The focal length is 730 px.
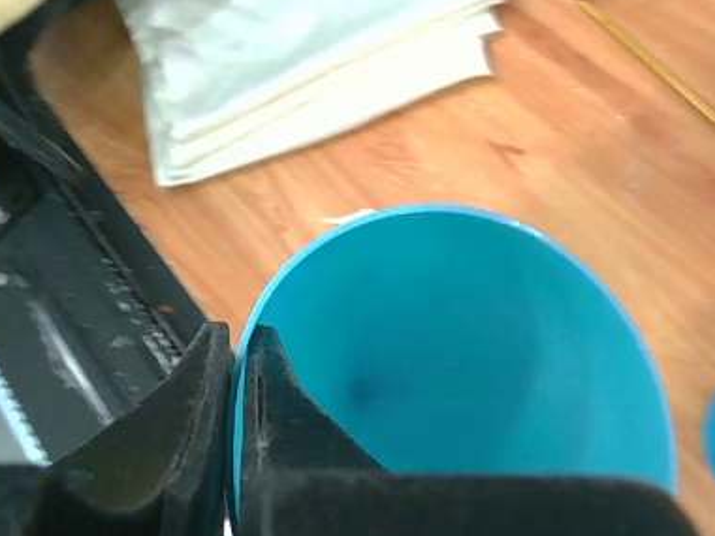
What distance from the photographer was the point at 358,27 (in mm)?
458

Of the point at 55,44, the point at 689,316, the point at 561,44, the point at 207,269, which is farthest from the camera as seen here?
the point at 55,44

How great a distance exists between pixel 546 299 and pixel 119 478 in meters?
0.10

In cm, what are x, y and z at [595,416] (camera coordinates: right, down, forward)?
(4.7, 2.9, 15.1)

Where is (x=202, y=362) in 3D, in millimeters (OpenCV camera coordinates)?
(-26, 15, 119)

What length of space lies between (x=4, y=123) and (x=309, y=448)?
19.7 cm

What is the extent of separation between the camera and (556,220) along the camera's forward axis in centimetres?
41.7

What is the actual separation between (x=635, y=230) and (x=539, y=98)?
3.70 inches

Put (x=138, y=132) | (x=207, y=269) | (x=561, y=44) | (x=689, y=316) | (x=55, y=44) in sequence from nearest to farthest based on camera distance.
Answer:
1. (x=689, y=316)
2. (x=561, y=44)
3. (x=207, y=269)
4. (x=138, y=132)
5. (x=55, y=44)

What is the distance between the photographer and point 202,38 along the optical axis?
1.620 feet

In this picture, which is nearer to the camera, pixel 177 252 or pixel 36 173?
pixel 177 252

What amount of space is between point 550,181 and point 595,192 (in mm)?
25

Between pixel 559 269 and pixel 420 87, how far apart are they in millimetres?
319

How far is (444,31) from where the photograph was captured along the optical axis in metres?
0.45

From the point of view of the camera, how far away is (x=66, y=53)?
558mm

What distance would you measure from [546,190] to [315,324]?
28.7 cm

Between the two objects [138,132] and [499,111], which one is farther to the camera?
[138,132]

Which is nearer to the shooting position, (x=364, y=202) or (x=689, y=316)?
(x=689, y=316)

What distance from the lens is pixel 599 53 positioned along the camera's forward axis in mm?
432

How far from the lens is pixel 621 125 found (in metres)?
0.42

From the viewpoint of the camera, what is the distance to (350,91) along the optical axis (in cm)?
46.0

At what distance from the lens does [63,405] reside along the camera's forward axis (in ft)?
1.57

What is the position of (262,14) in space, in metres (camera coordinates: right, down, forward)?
(-0.065, -0.174, 0.491)
